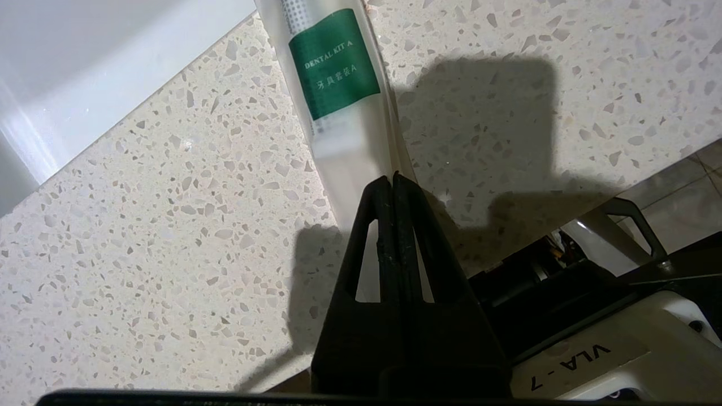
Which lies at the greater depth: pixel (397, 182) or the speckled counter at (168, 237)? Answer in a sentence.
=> Of the two, pixel (397, 182) and the speckled counter at (168, 237), the farther is the speckled counter at (168, 237).
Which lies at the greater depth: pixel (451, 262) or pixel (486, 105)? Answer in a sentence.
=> Of the two, pixel (451, 262) and pixel (486, 105), the farther is pixel (486, 105).
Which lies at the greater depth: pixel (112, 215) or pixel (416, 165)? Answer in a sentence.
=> Of the two, pixel (112, 215) and pixel (416, 165), the farther is pixel (112, 215).
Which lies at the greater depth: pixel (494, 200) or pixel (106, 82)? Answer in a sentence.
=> Of the two, pixel (494, 200) and pixel (106, 82), the farther is pixel (106, 82).
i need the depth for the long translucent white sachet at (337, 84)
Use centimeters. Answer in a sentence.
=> Looking through the camera, the long translucent white sachet at (337, 84) is about 12.4 centimeters away.
